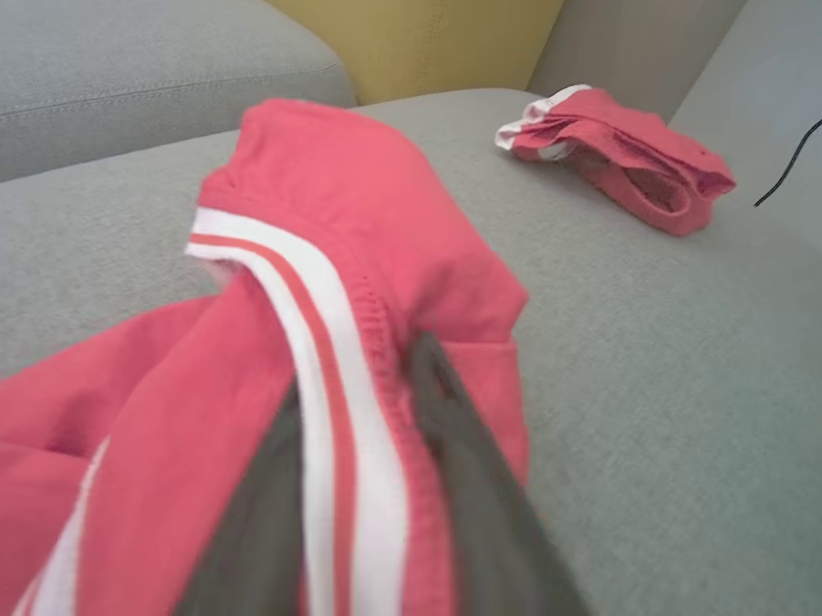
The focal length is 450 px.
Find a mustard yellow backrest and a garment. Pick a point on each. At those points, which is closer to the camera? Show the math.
Mustard yellow backrest: at (431, 24), depth ≈ 55.0 cm
Garment: at (642, 162), depth ≈ 30.3 cm
Comparison: 30.3 < 55.0
Closer to the camera: garment
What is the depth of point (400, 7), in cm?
55.3
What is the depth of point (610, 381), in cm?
20.9
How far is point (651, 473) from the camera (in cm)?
18.1
